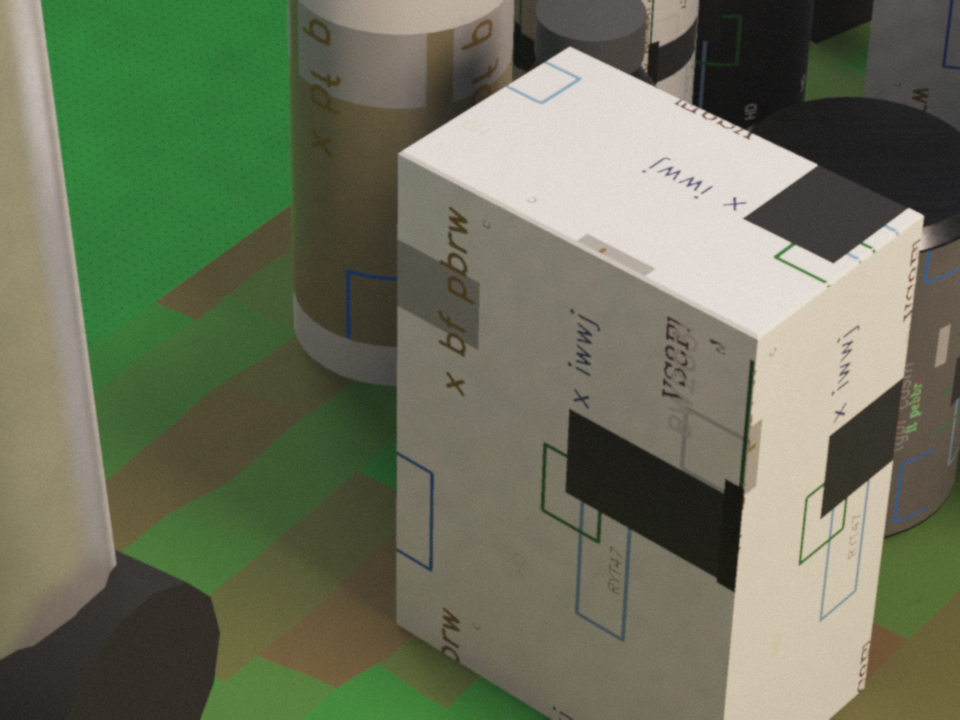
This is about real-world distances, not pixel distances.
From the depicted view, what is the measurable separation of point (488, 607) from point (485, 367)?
80 mm

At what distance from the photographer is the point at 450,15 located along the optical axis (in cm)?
91.0

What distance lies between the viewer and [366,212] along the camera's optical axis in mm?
949

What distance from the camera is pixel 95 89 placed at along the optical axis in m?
2.352

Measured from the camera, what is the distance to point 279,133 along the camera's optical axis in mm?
2312

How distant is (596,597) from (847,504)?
69 millimetres

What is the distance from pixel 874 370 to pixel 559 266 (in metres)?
0.085

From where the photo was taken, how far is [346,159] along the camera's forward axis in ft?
3.084

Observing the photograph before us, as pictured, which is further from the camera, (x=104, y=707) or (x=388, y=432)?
(x=388, y=432)

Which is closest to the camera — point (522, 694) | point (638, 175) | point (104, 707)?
point (104, 707)

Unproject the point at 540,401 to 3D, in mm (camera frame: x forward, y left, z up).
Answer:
(813, -15, -10)

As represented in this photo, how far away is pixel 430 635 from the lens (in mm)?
894

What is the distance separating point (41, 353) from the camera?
0.670 m

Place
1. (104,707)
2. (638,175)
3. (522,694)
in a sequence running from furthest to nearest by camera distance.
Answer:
(522,694) > (638,175) > (104,707)

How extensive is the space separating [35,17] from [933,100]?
44.7cm

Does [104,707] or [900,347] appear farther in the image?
[900,347]

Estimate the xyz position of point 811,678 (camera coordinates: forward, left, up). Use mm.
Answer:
(855, -87, -84)

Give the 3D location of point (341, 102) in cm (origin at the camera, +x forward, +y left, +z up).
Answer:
(92.9, 4.0, 7.4)

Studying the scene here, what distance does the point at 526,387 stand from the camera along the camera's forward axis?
814 mm

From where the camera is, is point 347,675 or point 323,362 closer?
point 347,675

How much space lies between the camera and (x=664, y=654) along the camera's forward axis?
0.827m

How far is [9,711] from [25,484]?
2.35 inches
